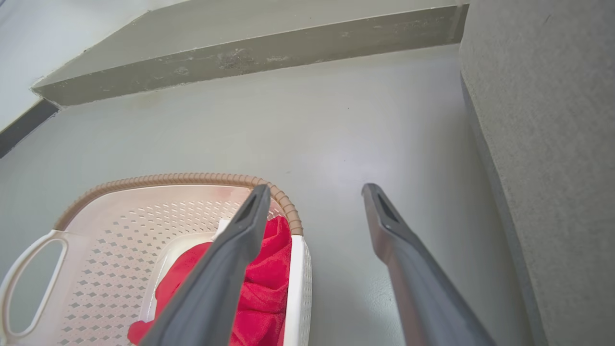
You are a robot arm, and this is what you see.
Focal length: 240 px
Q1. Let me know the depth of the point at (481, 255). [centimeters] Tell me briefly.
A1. Around 25.5 centimeters.

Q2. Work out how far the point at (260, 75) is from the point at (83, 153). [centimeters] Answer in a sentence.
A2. I get 44.6 centimeters.

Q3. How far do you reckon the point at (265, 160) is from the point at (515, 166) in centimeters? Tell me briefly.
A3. Somewhere around 31.5 centimeters.

